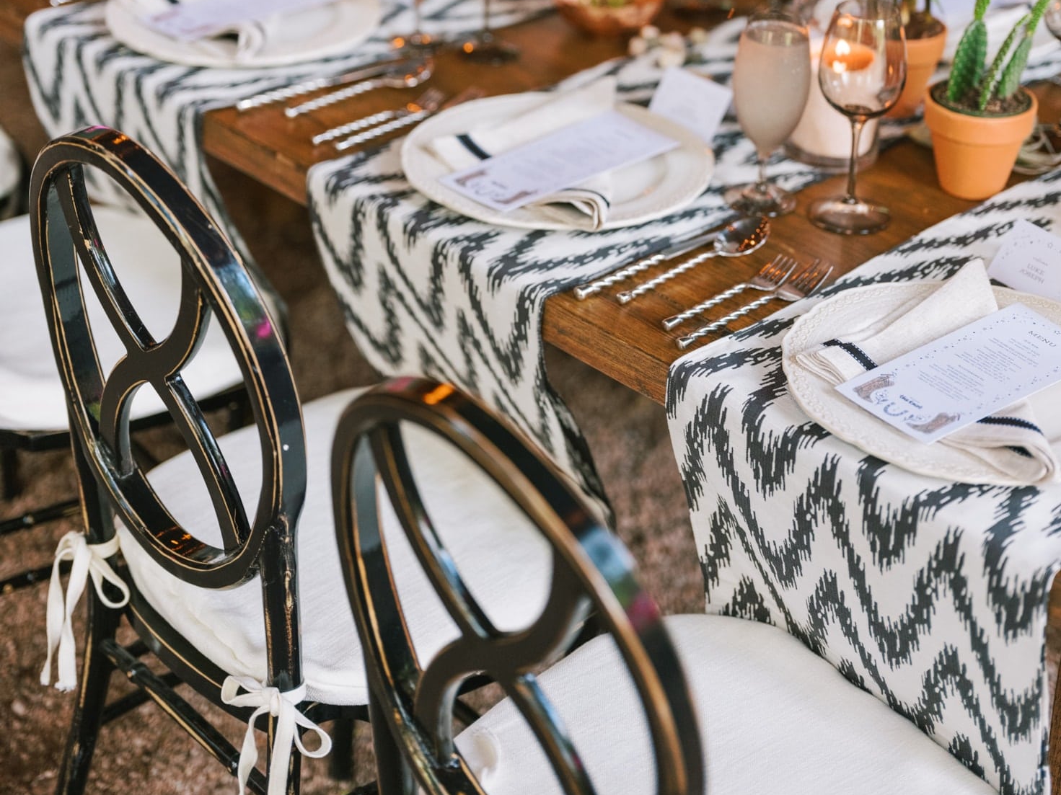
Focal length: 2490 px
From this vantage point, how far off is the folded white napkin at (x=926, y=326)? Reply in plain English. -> 204 centimeters.
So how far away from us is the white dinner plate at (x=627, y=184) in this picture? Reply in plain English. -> Roughly 229 centimeters.
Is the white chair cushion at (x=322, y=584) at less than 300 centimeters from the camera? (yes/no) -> yes
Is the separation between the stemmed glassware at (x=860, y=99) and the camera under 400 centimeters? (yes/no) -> yes
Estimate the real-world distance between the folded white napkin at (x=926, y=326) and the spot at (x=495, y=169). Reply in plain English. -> About 46 centimeters.
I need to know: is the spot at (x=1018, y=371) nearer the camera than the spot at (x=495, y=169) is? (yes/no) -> yes
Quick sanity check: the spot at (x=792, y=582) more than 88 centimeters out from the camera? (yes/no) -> yes
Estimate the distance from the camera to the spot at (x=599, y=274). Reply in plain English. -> It's 216 centimeters away.
